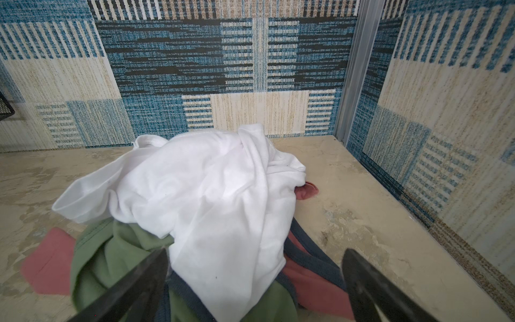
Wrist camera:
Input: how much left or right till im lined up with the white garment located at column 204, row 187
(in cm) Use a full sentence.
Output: Centering the tool tip on the white garment located at column 204, row 187 calls for a sideways translation of 5 cm to the left.
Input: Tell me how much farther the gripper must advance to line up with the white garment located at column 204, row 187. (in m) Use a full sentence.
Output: Depth-wise, along the approach, the white garment located at column 204, row 187 lies in front of the fingers by 0.10 m.
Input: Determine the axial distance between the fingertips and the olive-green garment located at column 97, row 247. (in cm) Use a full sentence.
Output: The approach-axis offset between the TCP and the olive-green garment located at column 97, row 247 is 5 cm.
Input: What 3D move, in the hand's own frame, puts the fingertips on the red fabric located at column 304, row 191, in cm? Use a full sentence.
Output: The gripper should go 9 cm to the right, 10 cm down and 19 cm forward.
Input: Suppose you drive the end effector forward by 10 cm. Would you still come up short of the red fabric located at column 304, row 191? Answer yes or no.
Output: yes
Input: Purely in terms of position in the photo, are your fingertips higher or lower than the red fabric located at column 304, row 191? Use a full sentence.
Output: The fingertips are lower in the photo.
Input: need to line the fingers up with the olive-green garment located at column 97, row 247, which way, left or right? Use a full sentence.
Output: To center on the olive-green garment located at column 97, row 247, the arm must translate left.
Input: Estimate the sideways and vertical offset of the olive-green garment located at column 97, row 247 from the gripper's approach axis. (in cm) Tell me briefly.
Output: Go 14 cm to the left and 5 cm down.
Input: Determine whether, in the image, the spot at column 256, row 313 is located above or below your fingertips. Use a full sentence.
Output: In the image, the spot at column 256, row 313 is below the fingertips.
